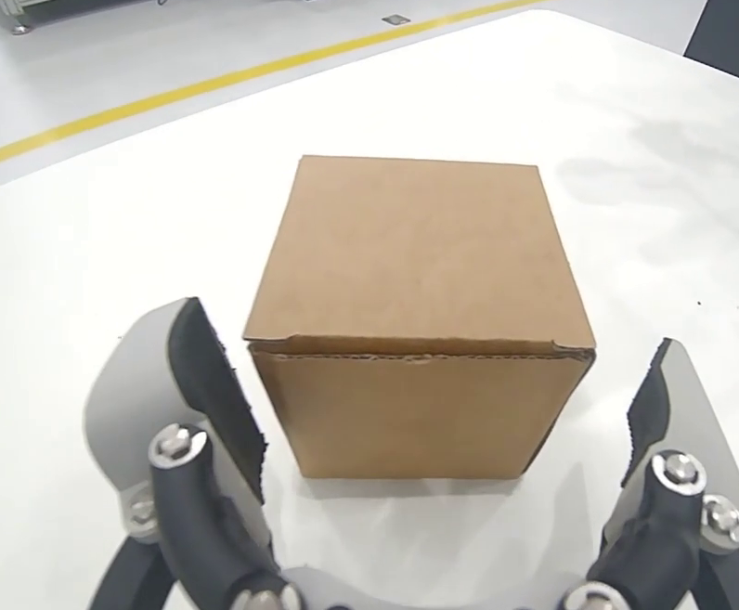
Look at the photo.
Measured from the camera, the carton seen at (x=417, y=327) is 0.099 metres away.
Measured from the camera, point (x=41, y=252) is 0.253 metres away.
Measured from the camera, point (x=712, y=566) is 0.065 metres away.
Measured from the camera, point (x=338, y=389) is 0.112 metres away.
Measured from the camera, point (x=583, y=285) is 0.218 metres away.
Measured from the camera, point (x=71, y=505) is 0.160 metres away.
